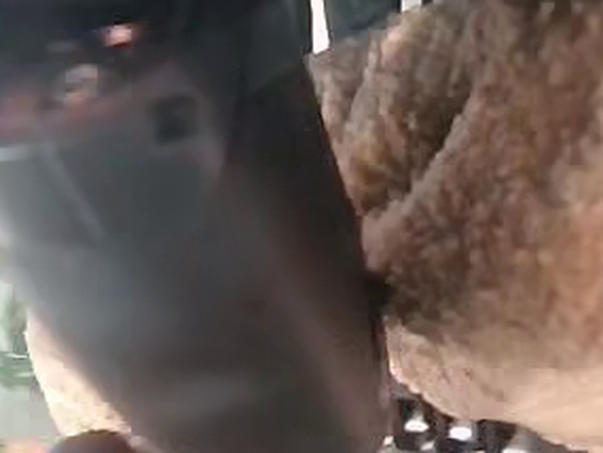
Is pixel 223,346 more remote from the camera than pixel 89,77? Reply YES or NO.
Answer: YES.
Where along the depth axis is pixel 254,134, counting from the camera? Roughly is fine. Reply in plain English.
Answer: The depth is 3 inches.
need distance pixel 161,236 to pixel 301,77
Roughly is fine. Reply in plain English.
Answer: Straight line: 1 inch.
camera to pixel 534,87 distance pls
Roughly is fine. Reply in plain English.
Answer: The depth is 3 inches.
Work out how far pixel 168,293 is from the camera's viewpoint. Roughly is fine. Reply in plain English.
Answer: Approximately 3 inches.
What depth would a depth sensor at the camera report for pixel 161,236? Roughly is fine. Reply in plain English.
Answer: About 3 inches.
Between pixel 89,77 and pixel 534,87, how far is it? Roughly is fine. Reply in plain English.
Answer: Just about 2 inches.
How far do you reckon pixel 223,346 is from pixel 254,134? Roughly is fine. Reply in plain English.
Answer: I'd say 1 inch.
